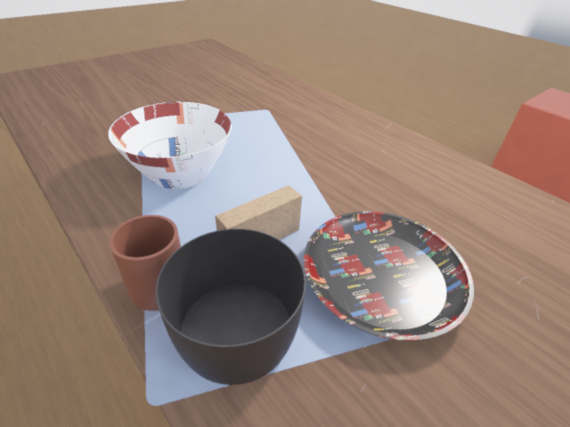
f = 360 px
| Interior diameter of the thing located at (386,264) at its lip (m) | 0.153 |
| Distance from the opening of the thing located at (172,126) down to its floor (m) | 0.064 |
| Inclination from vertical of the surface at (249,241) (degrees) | 1 |
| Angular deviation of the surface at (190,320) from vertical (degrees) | 89 |
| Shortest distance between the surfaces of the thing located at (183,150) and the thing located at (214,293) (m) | 0.128 |
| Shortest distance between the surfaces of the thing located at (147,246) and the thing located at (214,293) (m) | 0.007 |
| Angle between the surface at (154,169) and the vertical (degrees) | 26 |
